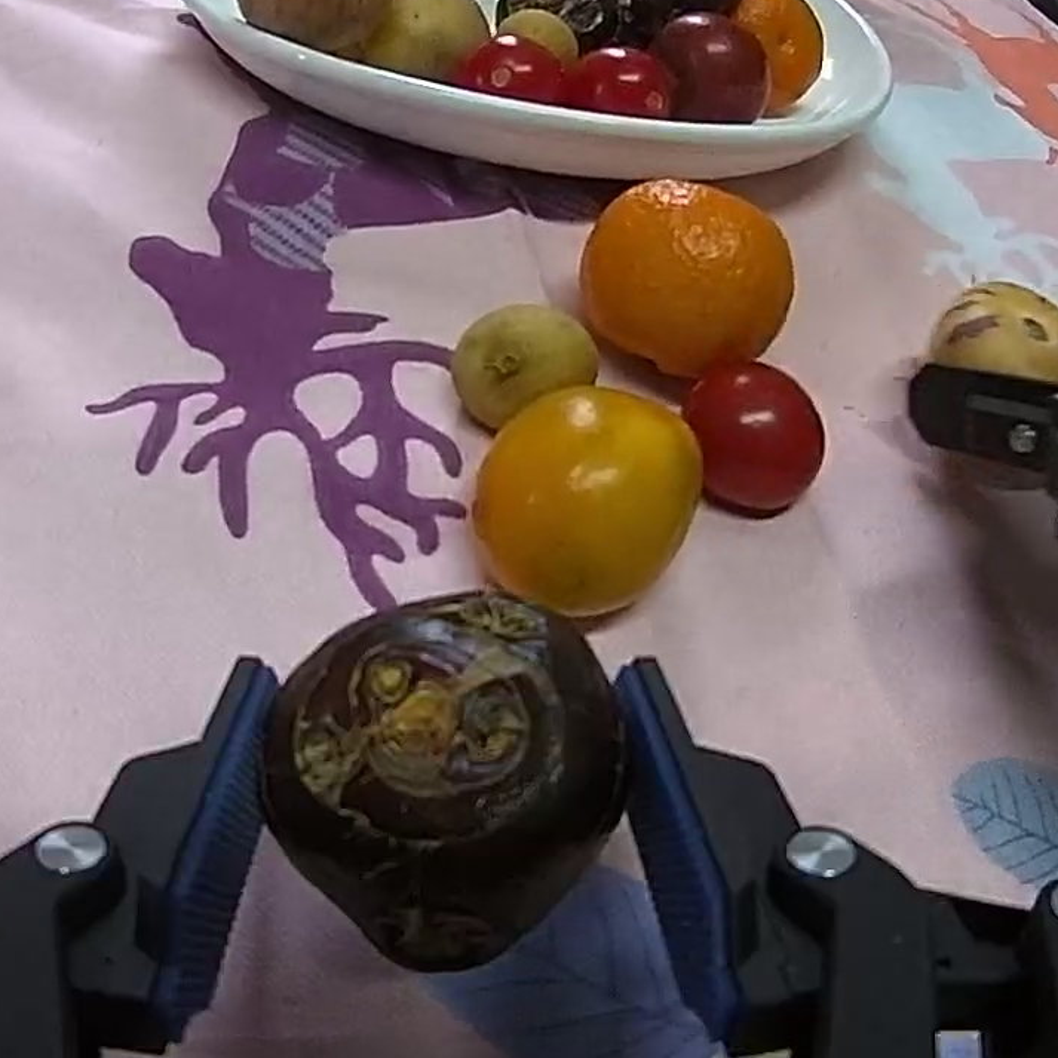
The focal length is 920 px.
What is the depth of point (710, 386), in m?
0.177
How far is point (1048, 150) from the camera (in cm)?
31.1
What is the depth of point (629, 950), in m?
0.122
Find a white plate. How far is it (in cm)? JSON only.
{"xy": [570, 135], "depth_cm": 21.1}
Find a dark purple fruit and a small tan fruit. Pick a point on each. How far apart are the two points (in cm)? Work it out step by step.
Dark purple fruit: at (445, 745), depth ≈ 9.7 cm
Small tan fruit: at (512, 356), depth ≈ 16.9 cm
Offset across the image ≈ 5.1 cm
Depth offset = 16.9 − 9.7 = 7.2 cm
Straight-line distance = √(offset across the image² + depth offset²) = √(5.1² + 7.2²) = 8.8 cm
